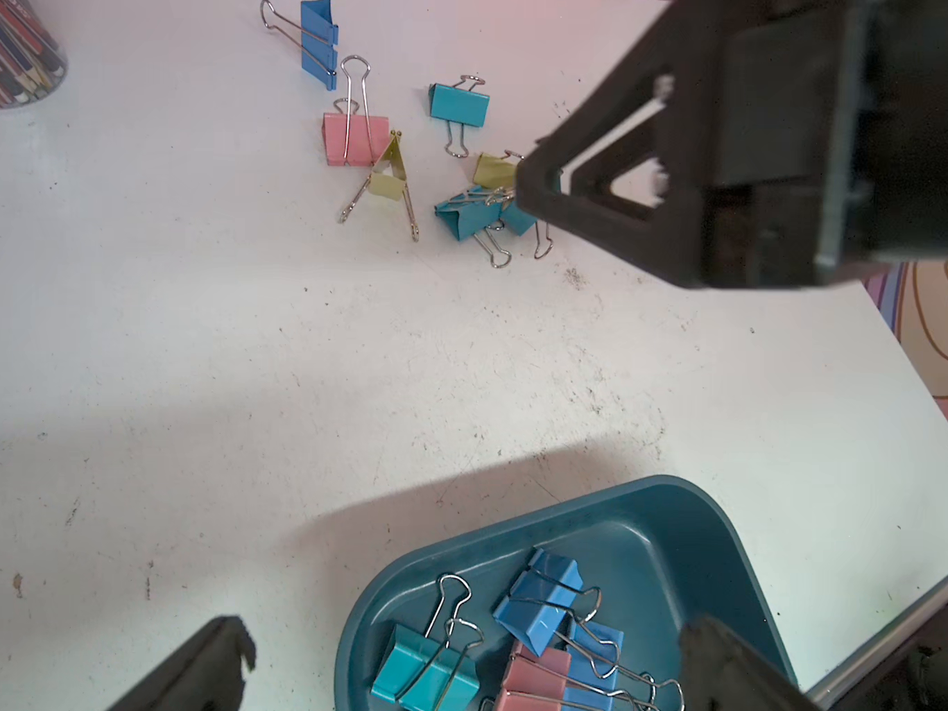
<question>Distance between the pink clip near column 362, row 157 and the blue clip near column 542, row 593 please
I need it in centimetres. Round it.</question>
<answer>roughly 33 centimetres</answer>
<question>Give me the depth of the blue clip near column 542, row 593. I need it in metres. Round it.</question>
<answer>The camera is 0.29 metres from the blue clip near column 542, row 593.</answer>
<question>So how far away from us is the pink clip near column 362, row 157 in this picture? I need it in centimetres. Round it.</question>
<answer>Around 38 centimetres.</answer>
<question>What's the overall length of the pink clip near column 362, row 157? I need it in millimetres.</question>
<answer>52 millimetres or so.</answer>
